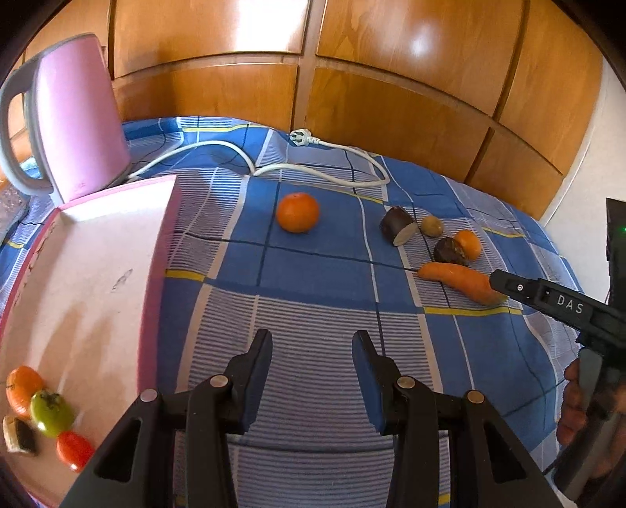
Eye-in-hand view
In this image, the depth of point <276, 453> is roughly 10.2cm.
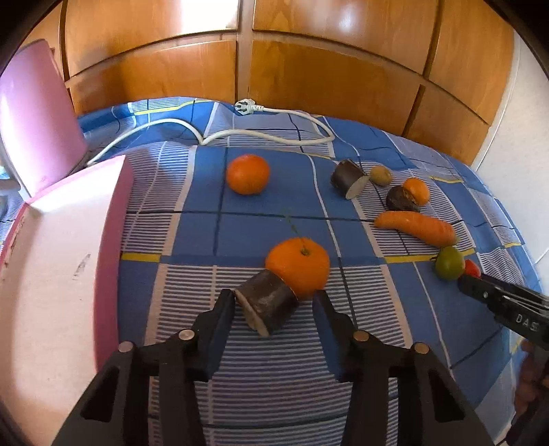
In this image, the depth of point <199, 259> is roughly 14.0cm.
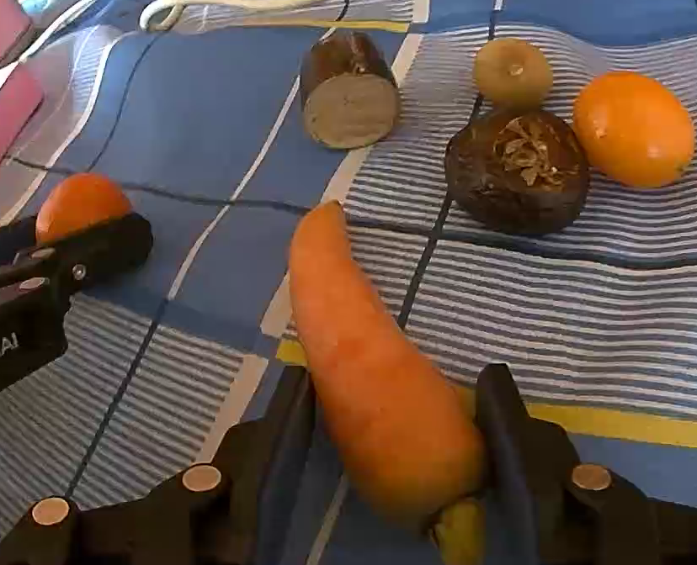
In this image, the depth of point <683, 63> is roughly 14.9cm.
